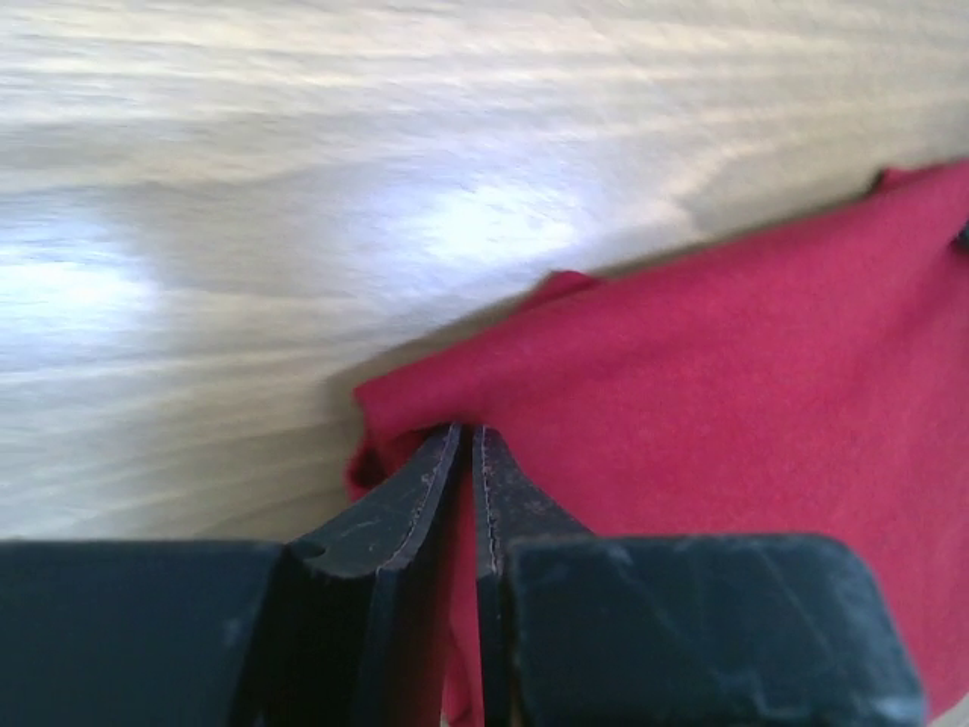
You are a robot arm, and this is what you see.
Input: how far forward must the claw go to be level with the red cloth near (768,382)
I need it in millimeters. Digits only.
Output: 30
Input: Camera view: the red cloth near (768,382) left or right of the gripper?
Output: right
